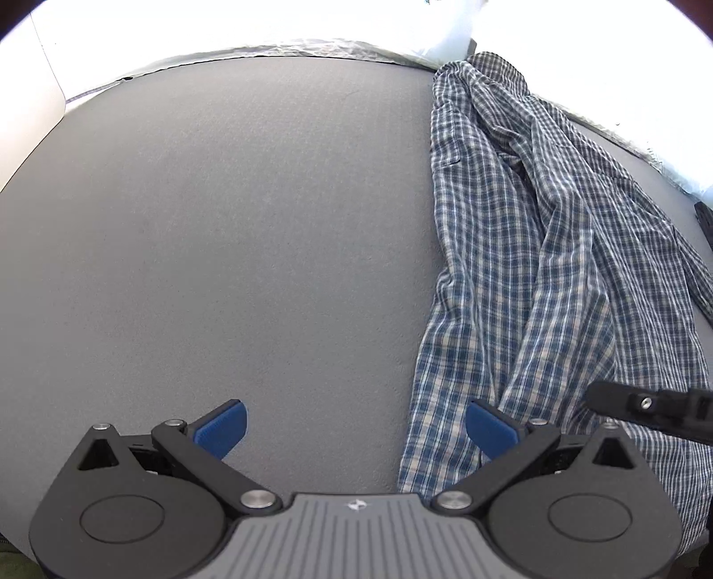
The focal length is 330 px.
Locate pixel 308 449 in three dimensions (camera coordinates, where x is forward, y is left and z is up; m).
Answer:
(0.178, 0.027, -0.071)

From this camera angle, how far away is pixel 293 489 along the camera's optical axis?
0.166 meters

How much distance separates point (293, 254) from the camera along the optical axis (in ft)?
0.773

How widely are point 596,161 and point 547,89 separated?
0.213m

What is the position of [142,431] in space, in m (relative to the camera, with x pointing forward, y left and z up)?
(0.168, 0.132, -0.067)

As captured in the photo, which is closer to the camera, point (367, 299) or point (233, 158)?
point (367, 299)

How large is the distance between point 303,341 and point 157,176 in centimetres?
23.9

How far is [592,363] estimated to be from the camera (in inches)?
7.28

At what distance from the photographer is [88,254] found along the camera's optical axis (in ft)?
0.724

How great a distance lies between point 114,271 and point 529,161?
14.67 inches

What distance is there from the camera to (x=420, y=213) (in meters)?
0.268

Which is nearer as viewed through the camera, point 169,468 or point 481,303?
point 169,468

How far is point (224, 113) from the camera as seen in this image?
32.8cm

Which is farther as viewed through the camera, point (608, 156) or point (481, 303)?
point (608, 156)

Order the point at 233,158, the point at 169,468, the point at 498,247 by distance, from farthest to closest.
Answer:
the point at 233,158 → the point at 498,247 → the point at 169,468

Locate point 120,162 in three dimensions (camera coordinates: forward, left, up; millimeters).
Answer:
(279, 272, 186)

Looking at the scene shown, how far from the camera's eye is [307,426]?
18.3 centimetres

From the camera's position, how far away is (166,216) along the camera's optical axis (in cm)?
24.4

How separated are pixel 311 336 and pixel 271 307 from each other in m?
0.034

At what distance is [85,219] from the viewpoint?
0.783 feet

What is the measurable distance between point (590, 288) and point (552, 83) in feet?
1.746

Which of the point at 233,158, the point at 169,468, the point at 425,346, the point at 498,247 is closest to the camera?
the point at 169,468

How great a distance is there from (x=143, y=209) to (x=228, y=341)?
0.551 feet
